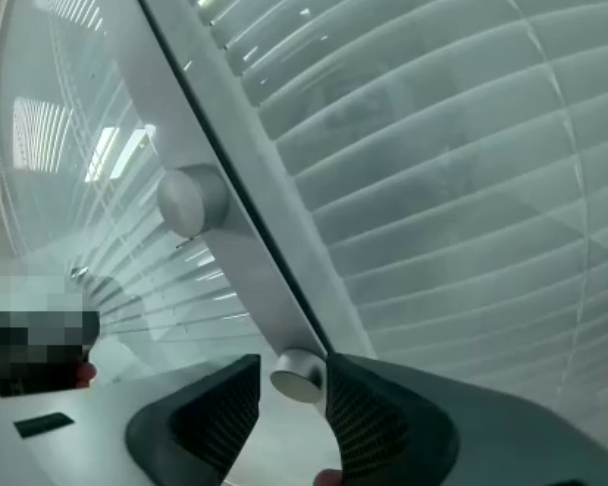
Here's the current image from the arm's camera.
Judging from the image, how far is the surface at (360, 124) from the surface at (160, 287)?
~24 centimetres

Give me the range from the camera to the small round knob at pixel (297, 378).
~11 centimetres

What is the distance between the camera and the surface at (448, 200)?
~10 centimetres

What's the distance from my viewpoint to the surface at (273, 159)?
~11 centimetres

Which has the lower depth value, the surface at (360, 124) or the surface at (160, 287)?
the surface at (360, 124)

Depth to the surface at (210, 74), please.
~10 centimetres

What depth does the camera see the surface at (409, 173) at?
~10 centimetres

